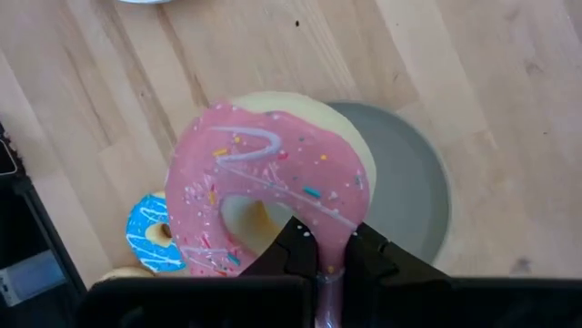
### farther from camera: the pink donut near (265,173) than the spot at (412,249)? (yes/no)
No

### which is deeper the spot at (91,46) or the spot at (237,193)
It's the spot at (91,46).

### What's the z-distance of the spot at (220,29) from the camera? Round it.
About 29 cm.

### If you stretched a string from the spot at (265,76) straight to the pink donut near (265,173), how long would it be? Round it.
About 22 cm, straight-line.

